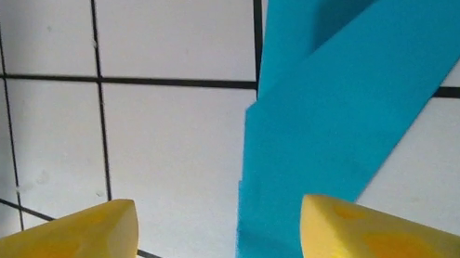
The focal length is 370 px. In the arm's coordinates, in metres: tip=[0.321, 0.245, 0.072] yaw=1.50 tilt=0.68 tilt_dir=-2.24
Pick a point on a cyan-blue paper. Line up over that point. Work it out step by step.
Cyan-blue paper: at (327, 120)
Where the gripper would land: (303, 154)
Gap right in the picture: about 0.009 m
Gap up in the picture: about 0.015 m
Picture right, in the arm's axes = (cos(yaw), sin(yaw)) = (cos(1.50), sin(1.50)) = (0.071, 0.997)
Picture up, in the arm's axes = (-sin(yaw), cos(yaw)) = (-0.997, 0.071)
Move = gap right * picture right + gap up * picture up = 0.009 * (0.071, 0.997) + 0.015 * (-0.997, 0.071) = (-0.014, 0.010) m
Goal = tip + move = (0.321, 0.245) + (-0.014, 0.010) = (0.307, 0.255) m
Distance to move = sqrt((-0.014)^2 + 0.010^2) = 0.017 m
Already lined up (within 0.02 m)? 0.017 < 0.02, so yes
